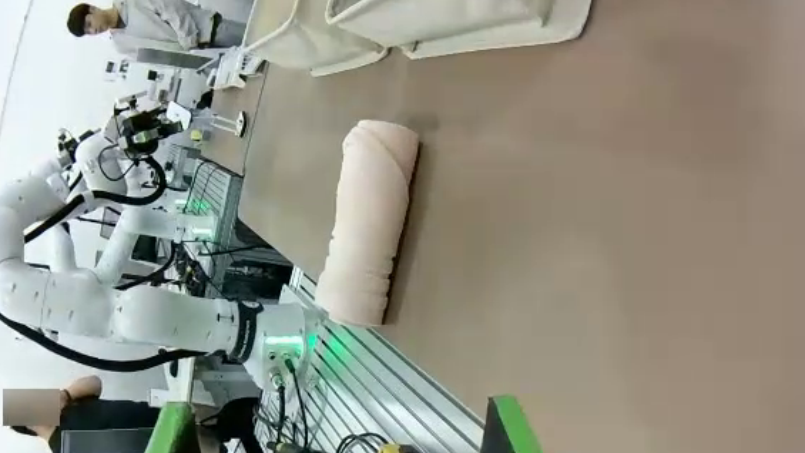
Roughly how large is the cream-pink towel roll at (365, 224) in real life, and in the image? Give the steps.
Physical span ≈ 21.0 cm
Edges: (347, 322), (385, 123)
Apparent span = √((385 − 347)² + (322 − 123)²) = 203 px
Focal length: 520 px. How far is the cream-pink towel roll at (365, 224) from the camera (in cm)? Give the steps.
Depth = focal length × physical span ÷ apparent span = 520 × 21.0 ÷ 203 = 53.8 cm
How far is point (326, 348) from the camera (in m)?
0.990
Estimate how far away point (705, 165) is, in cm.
25.6
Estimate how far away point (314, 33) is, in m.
0.597
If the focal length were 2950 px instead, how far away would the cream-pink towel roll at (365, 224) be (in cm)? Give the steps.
Depth = focal length × physical span ÷ apparent span = 2950 × 21.0 ÷ 203 = 305.2 cm
